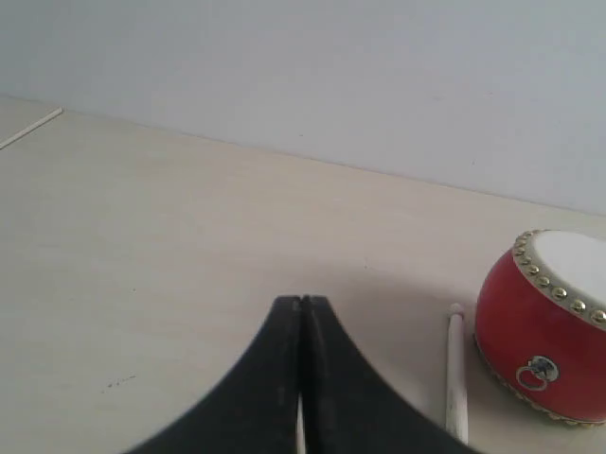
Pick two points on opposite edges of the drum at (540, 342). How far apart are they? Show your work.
Real size: about 13.6 cm
Opposite edges: (540, 230), (540, 410)
Size in the image = 410 - 230 = 180 px
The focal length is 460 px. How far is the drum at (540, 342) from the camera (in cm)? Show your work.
Distance = focal length * real size / size in the image = 460 * 13.6 / 180 = 34.8 cm
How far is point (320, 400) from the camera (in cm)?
7.3
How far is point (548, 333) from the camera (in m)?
0.322
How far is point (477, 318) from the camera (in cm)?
39.1
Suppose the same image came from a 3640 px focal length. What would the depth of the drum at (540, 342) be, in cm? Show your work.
Distance = focal length * real size / size in the image = 3640 * 13.6 / 180 = 275.0 cm
